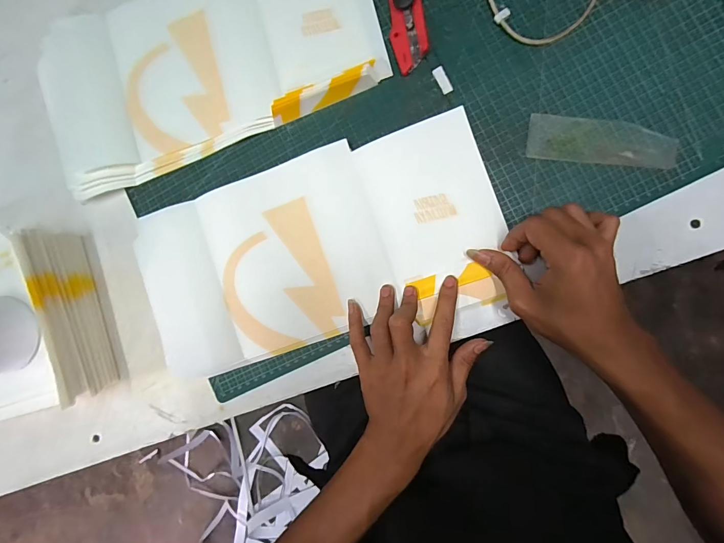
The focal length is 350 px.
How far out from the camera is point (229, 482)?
112.0cm

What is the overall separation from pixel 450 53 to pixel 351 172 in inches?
5.98

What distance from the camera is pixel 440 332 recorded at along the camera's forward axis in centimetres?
31.6

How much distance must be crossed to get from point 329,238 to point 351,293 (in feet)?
0.197

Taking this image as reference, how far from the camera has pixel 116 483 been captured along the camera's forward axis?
1183mm

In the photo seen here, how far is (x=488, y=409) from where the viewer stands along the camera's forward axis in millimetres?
399

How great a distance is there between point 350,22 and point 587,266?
0.325 meters

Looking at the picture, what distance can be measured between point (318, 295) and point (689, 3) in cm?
43.1

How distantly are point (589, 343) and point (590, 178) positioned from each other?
157mm

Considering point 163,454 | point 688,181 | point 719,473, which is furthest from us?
point 163,454

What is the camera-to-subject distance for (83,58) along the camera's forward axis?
0.396m

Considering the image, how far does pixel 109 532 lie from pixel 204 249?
1437 millimetres

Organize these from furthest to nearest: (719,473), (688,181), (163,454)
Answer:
(163,454) → (688,181) → (719,473)

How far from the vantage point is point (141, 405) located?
1.321 feet

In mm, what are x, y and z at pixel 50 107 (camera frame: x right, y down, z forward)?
(-354, -187, 399)

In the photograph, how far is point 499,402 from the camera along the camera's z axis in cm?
40.6

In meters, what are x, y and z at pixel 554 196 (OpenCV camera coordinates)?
(0.180, -0.070, 0.328)

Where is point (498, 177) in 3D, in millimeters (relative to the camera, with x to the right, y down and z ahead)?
(130, -90, 335)

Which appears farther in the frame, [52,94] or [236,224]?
[52,94]

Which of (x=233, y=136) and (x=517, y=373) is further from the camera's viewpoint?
(x=517, y=373)

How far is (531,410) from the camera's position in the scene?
1.332 feet

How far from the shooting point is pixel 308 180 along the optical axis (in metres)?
0.352

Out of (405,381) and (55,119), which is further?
(55,119)
